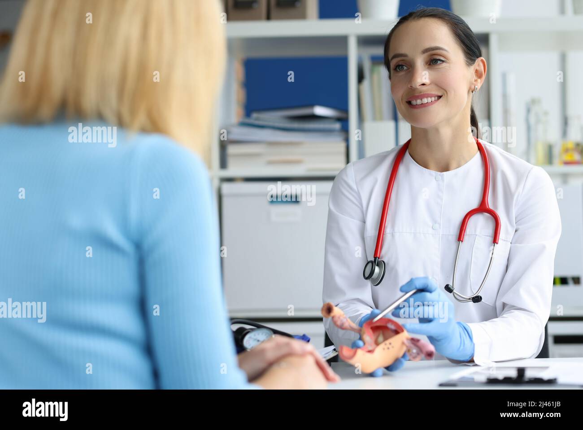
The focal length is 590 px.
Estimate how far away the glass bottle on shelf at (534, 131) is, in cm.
229.3
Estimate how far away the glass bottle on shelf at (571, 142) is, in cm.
215.2
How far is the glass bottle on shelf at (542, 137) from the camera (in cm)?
215.6
